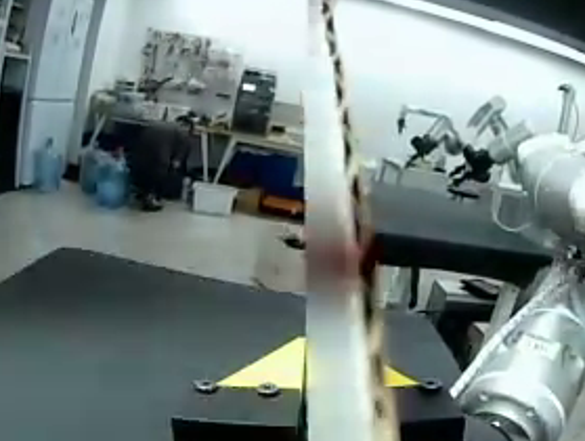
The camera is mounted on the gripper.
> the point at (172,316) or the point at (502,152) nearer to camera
point at (172,316)
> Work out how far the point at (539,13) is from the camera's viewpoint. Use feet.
13.6
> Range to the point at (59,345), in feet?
1.5
